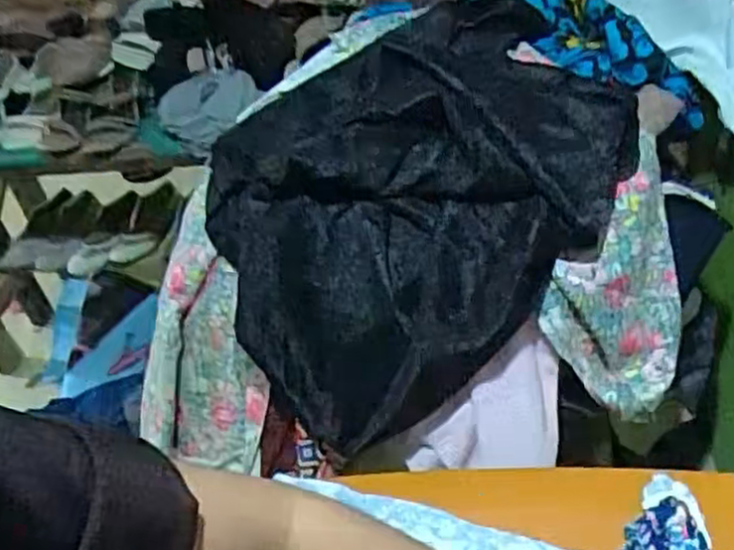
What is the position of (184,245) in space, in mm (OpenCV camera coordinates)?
(-212, -34, 905)

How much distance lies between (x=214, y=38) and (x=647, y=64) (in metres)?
0.808

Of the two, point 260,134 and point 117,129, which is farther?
point 117,129

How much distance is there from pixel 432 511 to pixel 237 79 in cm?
94.4

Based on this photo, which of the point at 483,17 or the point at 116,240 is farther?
the point at 116,240

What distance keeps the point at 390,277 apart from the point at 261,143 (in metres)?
0.220

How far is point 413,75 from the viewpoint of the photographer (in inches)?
31.68

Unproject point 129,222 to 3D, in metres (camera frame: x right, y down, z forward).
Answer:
(-0.532, -0.117, 1.757)

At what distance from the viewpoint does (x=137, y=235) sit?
1.680 m

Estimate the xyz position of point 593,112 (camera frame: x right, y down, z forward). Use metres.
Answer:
(0.236, -0.169, 0.753)

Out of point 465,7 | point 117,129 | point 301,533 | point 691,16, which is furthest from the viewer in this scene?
point 117,129

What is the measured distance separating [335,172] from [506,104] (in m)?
0.196

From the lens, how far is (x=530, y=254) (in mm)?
744

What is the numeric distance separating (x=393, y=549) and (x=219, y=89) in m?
1.049

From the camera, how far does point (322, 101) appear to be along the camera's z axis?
2.772 ft

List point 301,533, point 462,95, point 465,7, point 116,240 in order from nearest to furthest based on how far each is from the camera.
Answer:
point 301,533
point 462,95
point 465,7
point 116,240

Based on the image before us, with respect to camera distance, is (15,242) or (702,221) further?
(15,242)

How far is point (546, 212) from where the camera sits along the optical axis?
74.6 centimetres

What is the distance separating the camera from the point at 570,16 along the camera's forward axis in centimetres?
95.4

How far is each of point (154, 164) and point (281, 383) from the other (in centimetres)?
68.7

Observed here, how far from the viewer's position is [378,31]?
0.880m

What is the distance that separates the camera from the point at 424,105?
776 mm

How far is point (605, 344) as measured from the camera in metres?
0.833
